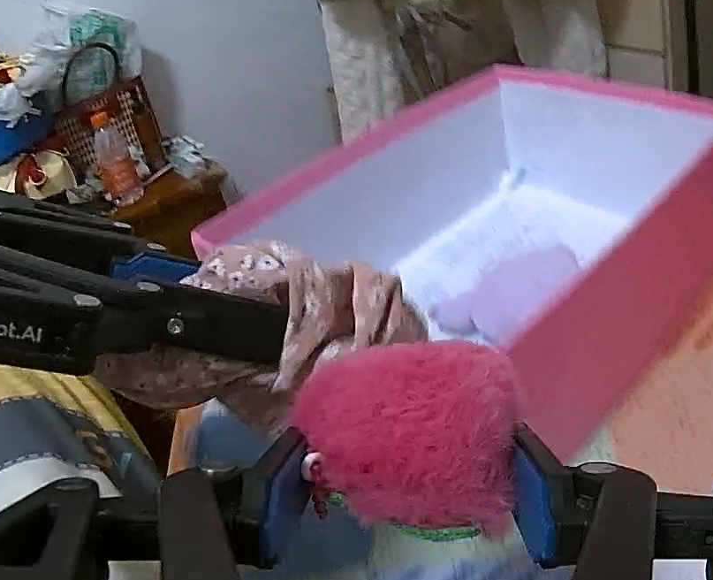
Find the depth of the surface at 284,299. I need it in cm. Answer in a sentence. The surface at 284,299 has a depth from the camera of 19.8 cm.
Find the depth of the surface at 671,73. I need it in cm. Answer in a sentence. The surface at 671,73 has a depth from the camera of 113.9 cm.
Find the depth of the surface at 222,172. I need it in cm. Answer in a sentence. The surface at 222,172 has a depth from the camera of 118.2 cm.
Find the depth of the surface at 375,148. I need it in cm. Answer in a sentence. The surface at 375,148 has a depth from the camera of 43.3 cm.
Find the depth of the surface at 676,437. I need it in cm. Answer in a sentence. The surface at 676,437 has a depth from the camera of 30.4 cm.
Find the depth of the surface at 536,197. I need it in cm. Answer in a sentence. The surface at 536,197 has a depth from the camera of 51.6 cm.
